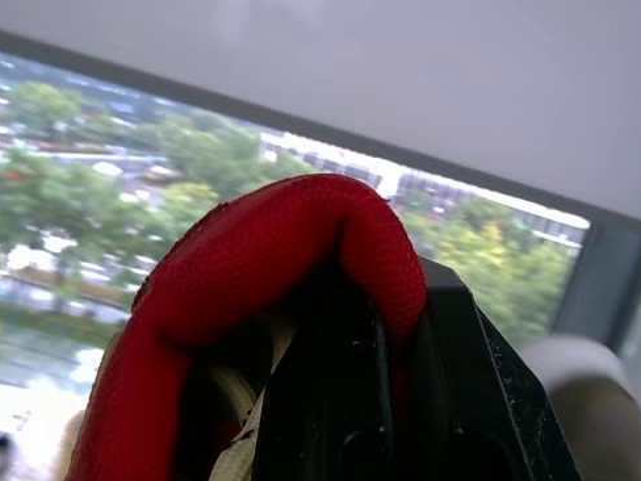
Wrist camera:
Quick sanity check: point [275, 295] more than 1 inch out from the camera?
[A] No [B] Yes
B
What's the front-to-back distance from point [359, 381] to point [192, 174], relative to the camera?
[A] 70.7 inches [B] 152.8 inches [C] 32.7 inches
C
What distance separates point [248, 377] from the camera?
[A] 3.2 inches [B] 1.5 inches [C] 0.7 inches [D] 6.9 inches
A
I'd like the distance from the camera to point [288, 38].
[A] 17.6 inches [B] 110.9 inches [C] 32.5 inches [D] 60.0 inches
C
